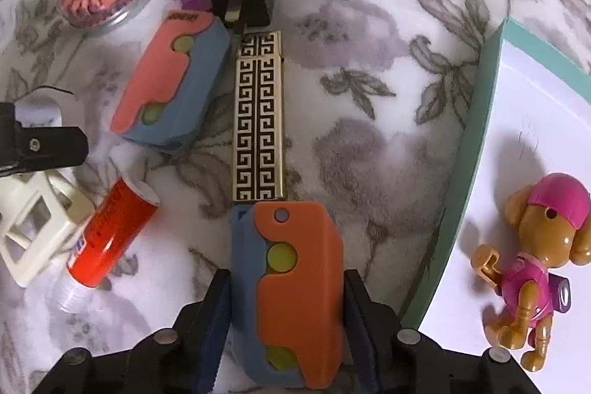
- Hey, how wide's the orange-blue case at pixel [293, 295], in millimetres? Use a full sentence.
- The estimated width of the orange-blue case at pixel [293, 295] is 39 millimetres.
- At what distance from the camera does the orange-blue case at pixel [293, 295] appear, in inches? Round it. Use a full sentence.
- The camera is separated from the orange-blue case at pixel [293, 295] by 4 inches.
